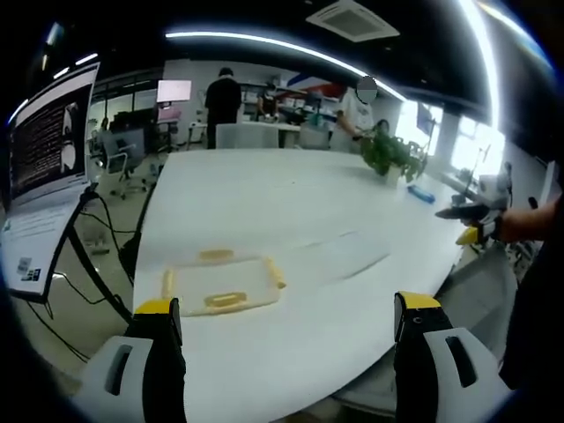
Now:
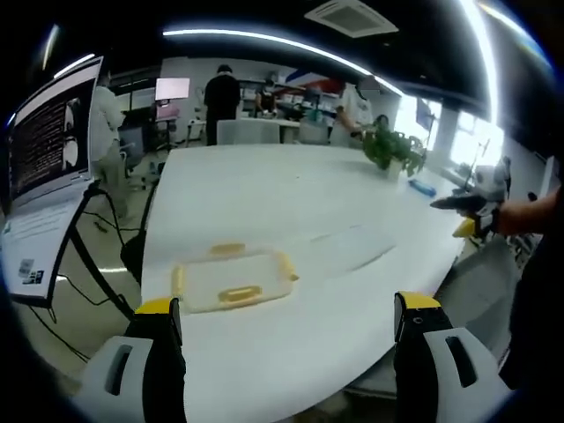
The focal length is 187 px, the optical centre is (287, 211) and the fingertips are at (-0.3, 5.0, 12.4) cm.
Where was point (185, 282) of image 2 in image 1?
[174, 286]
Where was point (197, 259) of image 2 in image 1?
[188, 263]
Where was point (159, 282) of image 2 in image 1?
[150, 285]
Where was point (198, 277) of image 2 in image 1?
[188, 281]
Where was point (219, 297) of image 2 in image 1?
[206, 302]
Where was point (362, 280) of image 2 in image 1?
[355, 288]
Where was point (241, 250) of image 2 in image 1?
[229, 256]
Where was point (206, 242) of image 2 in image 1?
[198, 247]
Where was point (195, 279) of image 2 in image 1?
[184, 284]
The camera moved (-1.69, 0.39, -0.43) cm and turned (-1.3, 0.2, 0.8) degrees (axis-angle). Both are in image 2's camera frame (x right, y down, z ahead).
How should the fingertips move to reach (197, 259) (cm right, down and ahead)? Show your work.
Match in image 1: (188, 263)
Lens distortion: too large to triangulate
Depth by eye ≈ 30.1 cm
Right of the camera ≈ -16.2 cm
Down from the camera ≈ 8.6 cm
Offset = (right, down, depth) - fingertips = (-16.2, 8.6, 30.1) - (-0.3, 5.0, 12.4) = (-15.9, 3.6, 17.7) cm
Between the fingers? no
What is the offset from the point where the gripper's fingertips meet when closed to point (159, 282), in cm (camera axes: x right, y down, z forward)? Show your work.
Match in image 1: (150, 285)
Lens distortion: too large to triangulate
Depth by eye ≈ 23.8 cm
Right of the camera ≈ -21.2 cm
Down from the camera ≈ 11.7 cm
Offset = (right, down, depth) - fingertips = (-21.2, 11.7, 23.8) - (-0.3, 5.0, 12.4) = (-20.9, 6.7, 11.4) cm
Between the fingers? no
